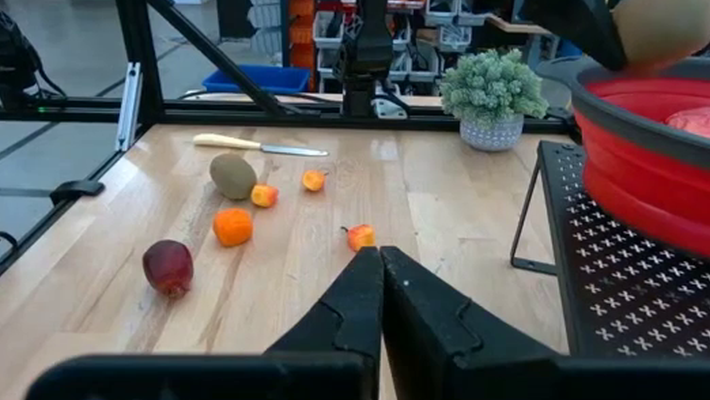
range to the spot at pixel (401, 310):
81 mm
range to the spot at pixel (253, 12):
2671 mm
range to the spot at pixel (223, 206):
537 mm
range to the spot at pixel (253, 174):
548 mm
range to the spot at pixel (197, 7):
4973 mm
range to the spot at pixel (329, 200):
560 mm
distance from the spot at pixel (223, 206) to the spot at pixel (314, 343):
502 mm
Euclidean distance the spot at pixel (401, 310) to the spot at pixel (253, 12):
2921 mm
